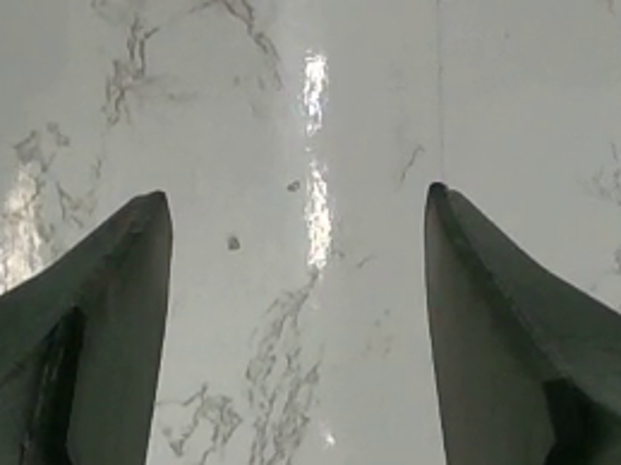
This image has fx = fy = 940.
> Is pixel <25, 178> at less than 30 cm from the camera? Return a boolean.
True
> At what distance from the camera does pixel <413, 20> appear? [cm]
26.3 cm.
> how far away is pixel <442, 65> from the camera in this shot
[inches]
10.7 in.
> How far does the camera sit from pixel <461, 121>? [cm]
28.1 cm.
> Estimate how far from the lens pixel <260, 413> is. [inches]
10.3 in.
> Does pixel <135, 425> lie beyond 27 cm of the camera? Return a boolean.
False
